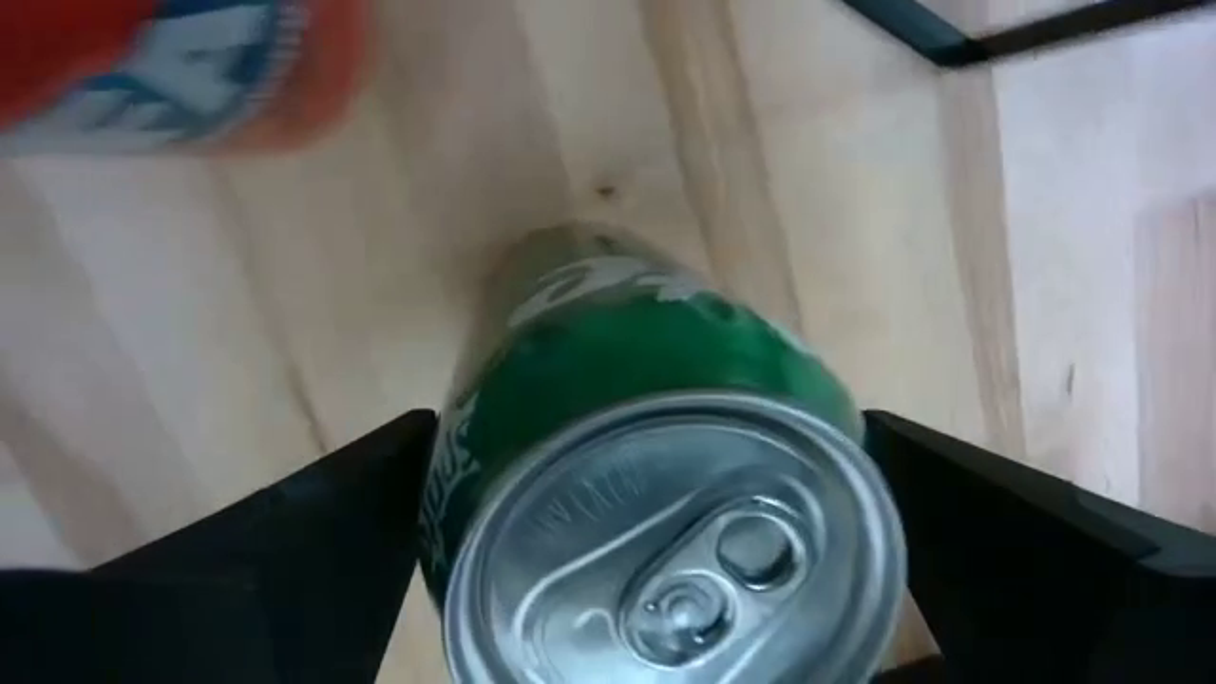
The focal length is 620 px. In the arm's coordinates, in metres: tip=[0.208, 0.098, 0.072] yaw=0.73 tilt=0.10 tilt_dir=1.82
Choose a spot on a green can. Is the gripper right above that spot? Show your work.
Green can: pixel (627, 361)
Spot straight below the gripper: (664, 440)
Offset right in the picture ≈ -0.009 m
Offset up in the picture ≈ 0.026 m
Picture right, in the arm's axes = (cos(yaw), sin(yaw)) = (cos(0.73), sin(0.73)) = (0.745, 0.667)
Picture up, in the arm's axes = (-sin(yaw), cos(yaw)) = (-0.667, 0.745)
Move = offset right × picture right + offset up × picture up = -0.009 × (0.745, 0.667) + 0.026 × (-0.667, 0.745) = (-0.024, 0.013) m
Target = tip + move = (0.208, 0.098) + (-0.024, 0.013) = (0.184, 0.111) m
Length of the move = √((-0.024)² + 0.013²) = 0.027 m
Lined up (within 0.02 m)? 0.027 ≥ 0.02, so no
